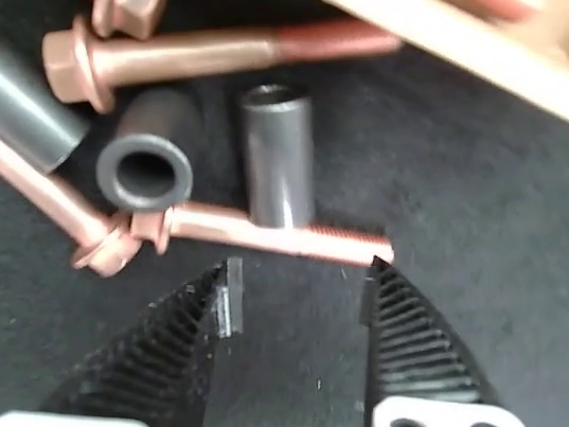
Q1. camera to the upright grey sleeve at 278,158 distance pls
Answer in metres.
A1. 0.138m

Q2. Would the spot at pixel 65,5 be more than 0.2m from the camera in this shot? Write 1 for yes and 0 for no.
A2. 0

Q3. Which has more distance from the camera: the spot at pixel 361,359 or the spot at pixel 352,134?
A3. The spot at pixel 361,359

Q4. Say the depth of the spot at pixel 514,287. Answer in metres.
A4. 0.152m

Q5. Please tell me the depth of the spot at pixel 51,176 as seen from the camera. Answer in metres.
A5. 0.148m

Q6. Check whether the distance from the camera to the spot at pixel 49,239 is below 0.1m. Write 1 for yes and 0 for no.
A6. 0

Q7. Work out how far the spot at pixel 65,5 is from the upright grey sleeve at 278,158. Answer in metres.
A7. 0.071m

